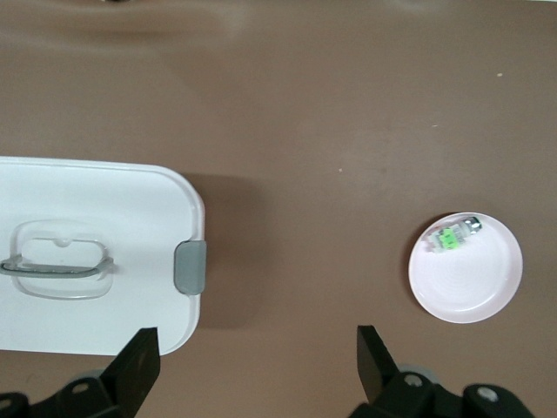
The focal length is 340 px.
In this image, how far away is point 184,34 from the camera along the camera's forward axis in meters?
0.530

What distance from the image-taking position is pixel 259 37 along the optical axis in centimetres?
52.9

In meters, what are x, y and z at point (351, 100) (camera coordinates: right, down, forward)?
(0.113, -0.175, 0.537)

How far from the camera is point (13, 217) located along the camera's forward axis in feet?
1.309

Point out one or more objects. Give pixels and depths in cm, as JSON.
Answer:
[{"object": "box", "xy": [96, 252], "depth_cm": 40.4}, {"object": "green-and-silver switch", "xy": [452, 235], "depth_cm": 52.6}, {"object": "pink plate", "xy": [466, 287], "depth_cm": 56.0}]

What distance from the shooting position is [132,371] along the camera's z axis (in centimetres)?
12.2

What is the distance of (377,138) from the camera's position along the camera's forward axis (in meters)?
0.542

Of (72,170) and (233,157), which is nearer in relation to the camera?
(72,170)

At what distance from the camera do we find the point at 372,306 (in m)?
0.567

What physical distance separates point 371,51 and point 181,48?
301 millimetres

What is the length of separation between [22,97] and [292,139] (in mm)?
441

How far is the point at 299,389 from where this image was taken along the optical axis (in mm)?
582

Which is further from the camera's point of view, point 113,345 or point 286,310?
point 286,310

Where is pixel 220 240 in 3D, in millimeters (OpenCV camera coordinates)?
(-99, 50, 559)

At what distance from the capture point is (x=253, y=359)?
578mm

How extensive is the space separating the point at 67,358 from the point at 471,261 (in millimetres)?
706

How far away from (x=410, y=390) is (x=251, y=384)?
0.551m
